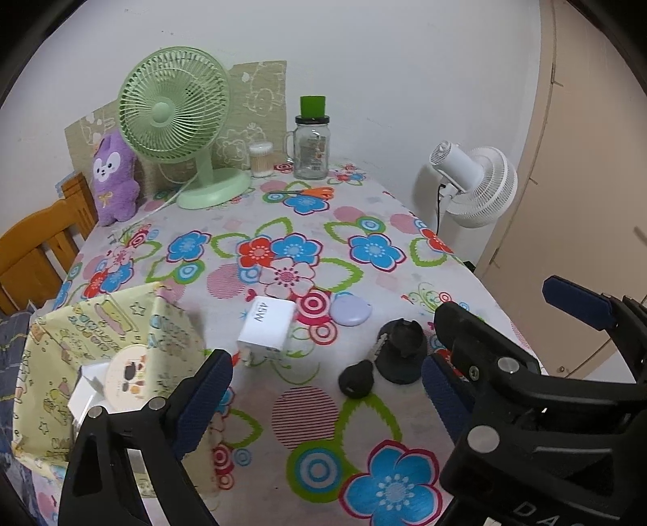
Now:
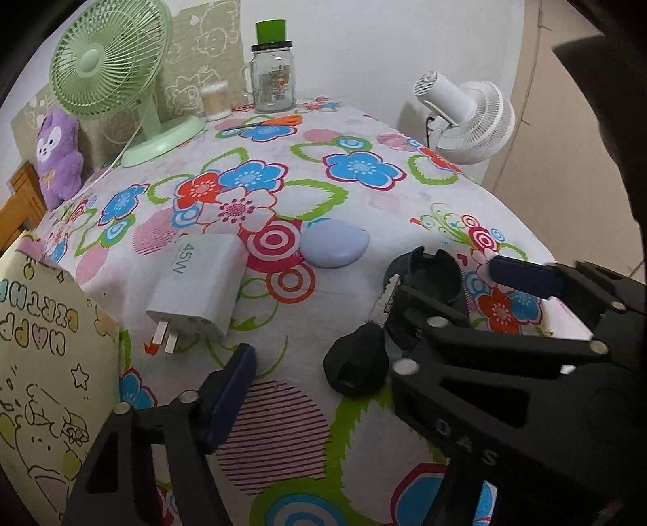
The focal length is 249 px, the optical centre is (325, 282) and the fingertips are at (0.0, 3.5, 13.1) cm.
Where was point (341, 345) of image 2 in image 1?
[349, 370]
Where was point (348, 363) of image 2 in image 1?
[352, 380]
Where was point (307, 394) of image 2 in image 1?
[328, 394]
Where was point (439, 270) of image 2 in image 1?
[411, 332]
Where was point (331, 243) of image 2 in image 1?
[348, 312]
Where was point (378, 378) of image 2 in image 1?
[366, 389]
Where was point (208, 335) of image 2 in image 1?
[273, 358]
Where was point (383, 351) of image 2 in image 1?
[371, 375]
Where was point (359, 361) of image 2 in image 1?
[357, 379]
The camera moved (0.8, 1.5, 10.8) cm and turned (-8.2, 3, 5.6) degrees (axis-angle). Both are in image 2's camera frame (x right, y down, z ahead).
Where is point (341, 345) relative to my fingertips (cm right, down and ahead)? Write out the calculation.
In image 1: (349, 370)
Lens distortion: too large to triangulate
Estimated depth ≈ 12.1 cm
Right of the camera = (x - centre x) × depth / focal length = (341 - 325) × 12.1 / 249 = 0.8 cm
Down from the camera = (y - centre y) × depth / focal length = (345 - 282) × 12.1 / 249 = 3.1 cm
Offset = (right, down, depth) - fingertips = (0.8, 3.1, 12.1) - (0.0, 3.5, 13.1) = (0.8, -0.4, -1.0) cm
If I closed now, would that point be between the fingertips? yes
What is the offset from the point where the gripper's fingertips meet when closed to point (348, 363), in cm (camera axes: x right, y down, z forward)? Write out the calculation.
In image 1: (352, 380)
Lens distortion: too large to triangulate
Estimated depth ≈ 11.4 cm
Right of the camera ≈ 1.1 cm
Down from the camera ≈ 3.9 cm
Offset = (right, down, depth) - fingertips = (1.1, 3.9, 11.4) - (0.0, 3.5, 13.1) = (1.1, 0.4, -1.7) cm
If I closed now, would that point be between the fingertips? yes
